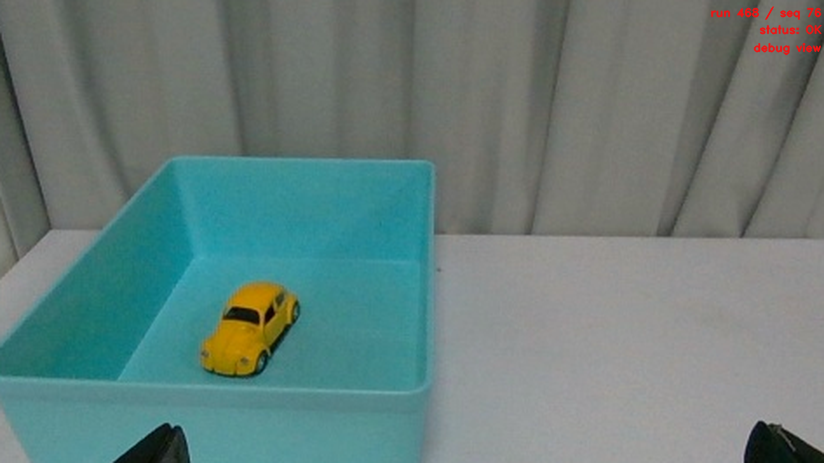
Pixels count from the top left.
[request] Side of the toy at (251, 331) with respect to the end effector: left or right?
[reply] left
